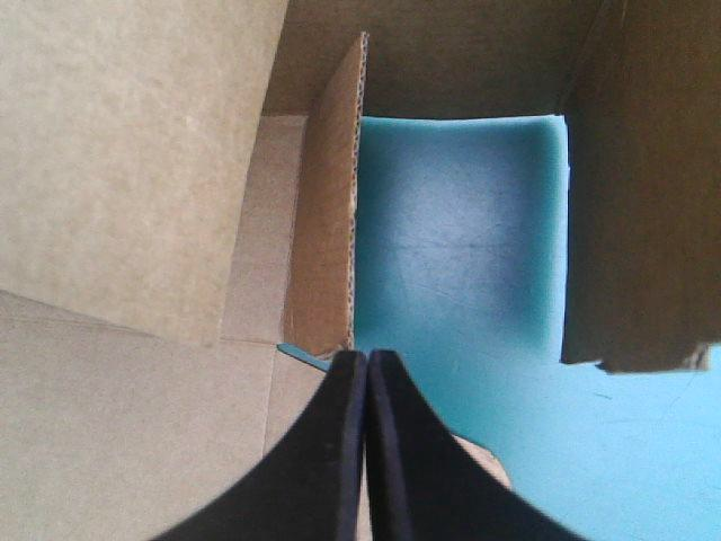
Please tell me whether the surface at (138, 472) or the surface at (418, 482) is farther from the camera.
The surface at (138, 472).
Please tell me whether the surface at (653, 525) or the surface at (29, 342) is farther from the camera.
The surface at (29, 342).
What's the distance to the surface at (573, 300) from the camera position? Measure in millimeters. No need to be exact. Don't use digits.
Two hundred sixteen millimetres.
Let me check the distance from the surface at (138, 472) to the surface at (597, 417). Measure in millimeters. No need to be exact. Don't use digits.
One hundred eighty-six millimetres.
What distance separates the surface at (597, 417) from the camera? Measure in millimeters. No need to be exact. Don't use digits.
Two hundred fifteen millimetres.
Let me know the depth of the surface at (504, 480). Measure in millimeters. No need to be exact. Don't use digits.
Two hundred fifteen millimetres.
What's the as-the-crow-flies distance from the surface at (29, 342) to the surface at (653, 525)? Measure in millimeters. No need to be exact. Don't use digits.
Two hundred sixty-three millimetres.
